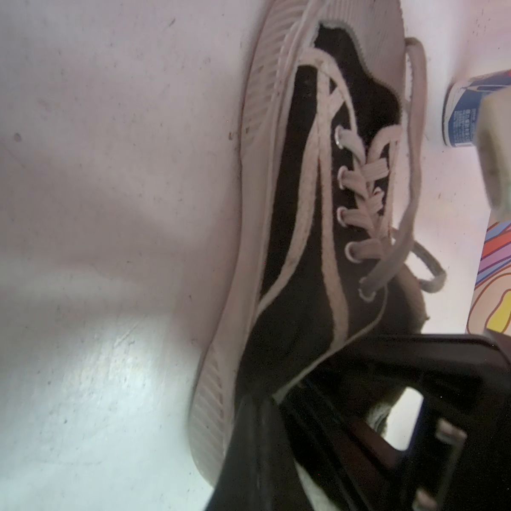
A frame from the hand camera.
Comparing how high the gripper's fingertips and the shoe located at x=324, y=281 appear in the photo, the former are lower.
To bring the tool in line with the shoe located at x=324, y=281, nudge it right.
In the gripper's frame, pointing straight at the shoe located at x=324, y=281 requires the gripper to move up.
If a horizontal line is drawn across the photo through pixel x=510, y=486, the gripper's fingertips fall above it.
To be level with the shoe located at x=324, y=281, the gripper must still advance 1.1in.
